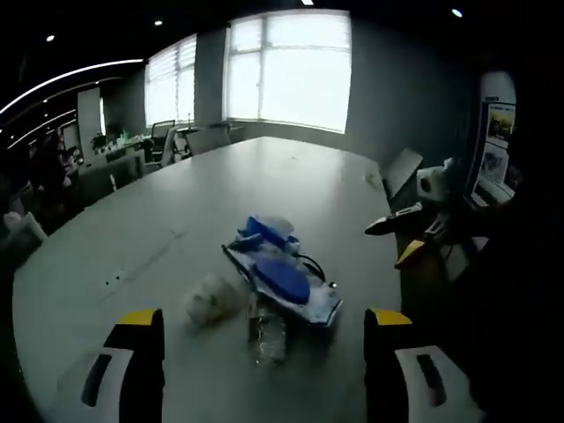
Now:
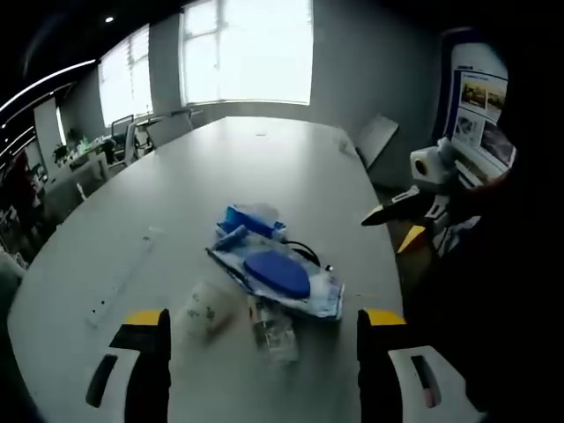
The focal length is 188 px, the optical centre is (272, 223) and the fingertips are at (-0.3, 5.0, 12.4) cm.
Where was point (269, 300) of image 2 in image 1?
[268, 299]
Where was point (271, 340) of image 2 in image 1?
[263, 335]
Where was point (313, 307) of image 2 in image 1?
[307, 312]
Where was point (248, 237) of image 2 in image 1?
[262, 244]
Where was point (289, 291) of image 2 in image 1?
[289, 295]
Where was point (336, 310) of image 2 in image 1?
[327, 318]
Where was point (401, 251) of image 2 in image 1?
[400, 263]
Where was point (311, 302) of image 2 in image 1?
[306, 308]
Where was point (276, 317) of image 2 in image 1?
[272, 315]
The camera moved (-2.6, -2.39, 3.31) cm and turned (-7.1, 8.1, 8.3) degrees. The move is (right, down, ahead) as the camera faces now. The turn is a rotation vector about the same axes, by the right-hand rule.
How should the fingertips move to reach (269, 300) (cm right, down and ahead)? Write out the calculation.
Match in image 1: (268, 299)
Lens distortion: small
Without the rotation = (268, 299) rotated by (7.1, -8.1, -8.3) degrees = (251, 275)
Disparity in y = 275 - 300 = -25 px
Pixels from centre = 275 - 223 = 52 px
Depth = (focal length * move down - pixels from centre * move ahead) / disparity = (188 * (-2.39) - 52 * 3.31) / (-25) = (-449.32 - 172.12) / (-25) = -621.44 / (-25) = 24.9 cm
Right of the camera ≈ -0.5 cm
Down from the camera ≈ 10.8 cm
Offset = (right, down, depth) - fingertips = (-0.5, 10.8, 24.9) - (-0.3, 5.0, 12.4) = (-0.2, 5.8, 12.5) cm
Between the fingers? no
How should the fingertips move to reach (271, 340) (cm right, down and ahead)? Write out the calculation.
Match in image 1: (263, 335)
Lens distortion: significant, but it mostly cancels in the depth
Without the rotation = (263, 335) rotated by (7.1, -8.1, -8.3) degrees = (251, 308)
Disparity in y = 308 - 340 = -32 px
Pixels from centre = 308 - 223 = 85 px
Depth = (focal length * move down - pixels from centre * move ahead) / disparity = (188 * (-2.39) - 85 * 3.31) / (-32) = (-449.32 - 281.35) / (-32) = -730.67 / (-32) = 22.8 cm
Right of the camera ≈ -0.1 cm
Down from the camera ≈ 16.4 cm
Offset = (right, down, depth) - fingertips = (-0.1, 16.4, 22.8) - (-0.3, 5.0, 12.4) = (0.2, 11.4, 10.4) cm
Between the fingers? no
